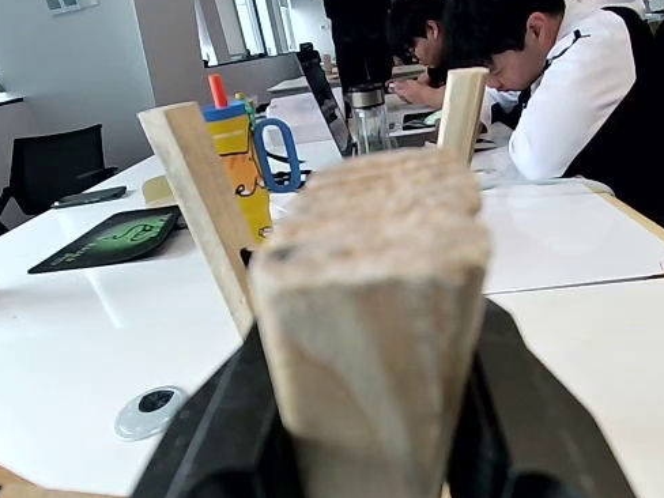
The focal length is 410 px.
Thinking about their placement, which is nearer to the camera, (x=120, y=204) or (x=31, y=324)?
(x=31, y=324)

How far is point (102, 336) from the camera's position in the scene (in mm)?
498

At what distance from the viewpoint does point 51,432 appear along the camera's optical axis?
0.365 meters

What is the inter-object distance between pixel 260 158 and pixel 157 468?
0.553 metres

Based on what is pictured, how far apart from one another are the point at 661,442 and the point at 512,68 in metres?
0.775

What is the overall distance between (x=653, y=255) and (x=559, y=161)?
29.6cm

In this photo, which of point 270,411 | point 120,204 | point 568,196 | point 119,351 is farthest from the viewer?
point 120,204

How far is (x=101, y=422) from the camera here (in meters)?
0.363

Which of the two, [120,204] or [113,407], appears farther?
[120,204]

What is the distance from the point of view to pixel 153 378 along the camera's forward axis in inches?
15.96

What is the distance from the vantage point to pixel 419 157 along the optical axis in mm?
79

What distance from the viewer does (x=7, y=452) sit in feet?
1.153

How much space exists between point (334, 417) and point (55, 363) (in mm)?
508

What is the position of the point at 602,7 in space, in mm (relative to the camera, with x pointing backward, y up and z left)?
(-752, 443, -496)

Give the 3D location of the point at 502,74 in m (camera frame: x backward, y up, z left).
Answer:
(-0.843, 0.354, -0.348)

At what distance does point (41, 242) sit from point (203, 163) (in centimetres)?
90.2

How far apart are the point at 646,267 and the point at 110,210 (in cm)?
103.7

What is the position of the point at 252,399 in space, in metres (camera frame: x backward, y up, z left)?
(-0.062, -0.023, 0.012)

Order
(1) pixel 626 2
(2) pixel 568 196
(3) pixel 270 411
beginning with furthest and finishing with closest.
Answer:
(1) pixel 626 2
(2) pixel 568 196
(3) pixel 270 411

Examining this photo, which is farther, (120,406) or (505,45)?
(505,45)

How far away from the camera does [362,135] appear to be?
806mm

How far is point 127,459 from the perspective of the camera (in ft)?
1.046

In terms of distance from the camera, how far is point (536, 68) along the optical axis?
2.692 ft
